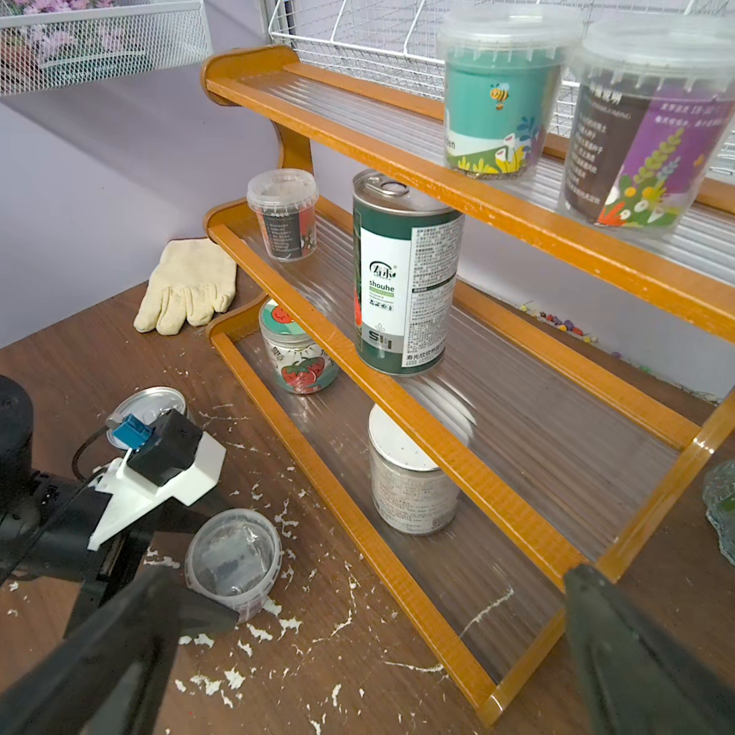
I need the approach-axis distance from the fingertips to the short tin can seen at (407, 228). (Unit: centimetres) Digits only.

17.9

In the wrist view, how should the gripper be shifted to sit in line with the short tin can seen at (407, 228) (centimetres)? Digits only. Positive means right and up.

+2.1, +4.4

